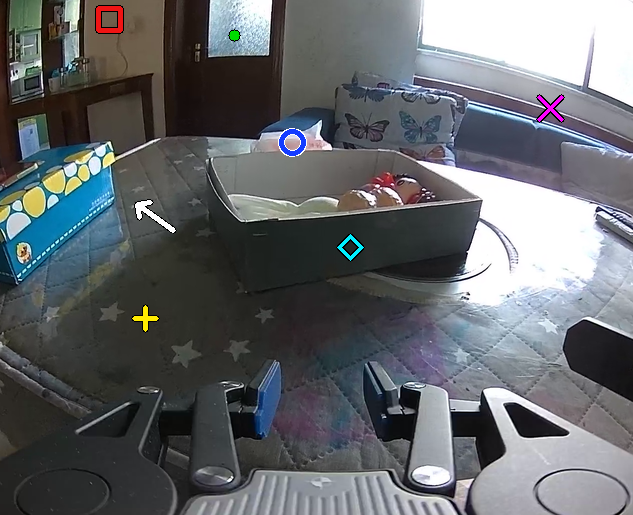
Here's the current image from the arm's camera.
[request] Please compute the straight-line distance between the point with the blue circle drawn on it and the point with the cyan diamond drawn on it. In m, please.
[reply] 0.28
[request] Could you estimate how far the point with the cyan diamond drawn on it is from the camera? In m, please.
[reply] 0.34
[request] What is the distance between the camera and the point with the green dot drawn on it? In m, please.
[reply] 2.29
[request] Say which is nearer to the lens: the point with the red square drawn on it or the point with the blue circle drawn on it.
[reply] point with the blue circle drawn on it
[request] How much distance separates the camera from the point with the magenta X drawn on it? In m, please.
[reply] 2.17
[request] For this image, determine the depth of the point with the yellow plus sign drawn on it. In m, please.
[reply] 0.29
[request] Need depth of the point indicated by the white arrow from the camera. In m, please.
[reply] 0.49
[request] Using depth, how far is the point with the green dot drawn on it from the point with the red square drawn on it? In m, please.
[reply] 1.01
